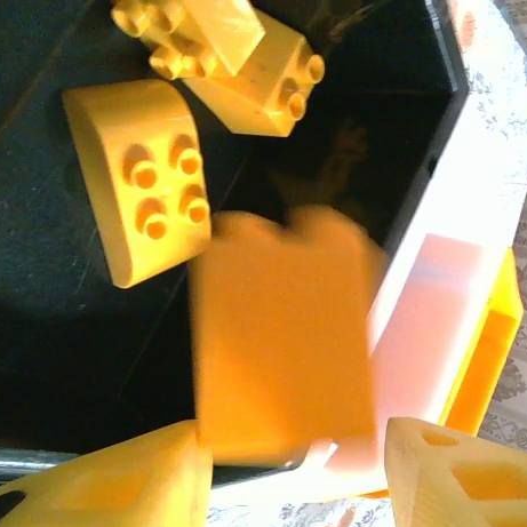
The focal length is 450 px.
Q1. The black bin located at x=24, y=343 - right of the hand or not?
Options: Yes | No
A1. No

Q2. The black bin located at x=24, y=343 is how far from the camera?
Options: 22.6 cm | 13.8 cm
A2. 13.8 cm

